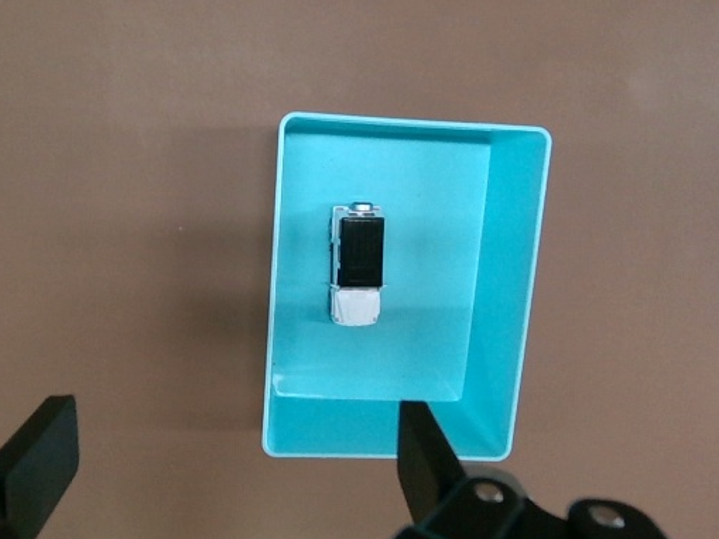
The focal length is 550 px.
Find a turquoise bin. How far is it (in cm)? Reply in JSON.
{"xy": [459, 188], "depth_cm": 58.3}
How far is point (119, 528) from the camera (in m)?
0.623
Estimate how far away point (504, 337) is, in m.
0.536
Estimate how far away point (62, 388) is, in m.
0.594
